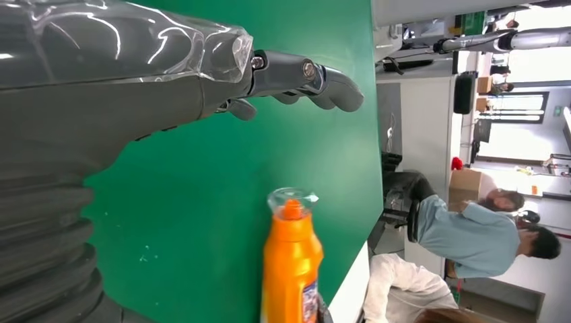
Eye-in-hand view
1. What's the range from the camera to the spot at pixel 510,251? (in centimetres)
144.0
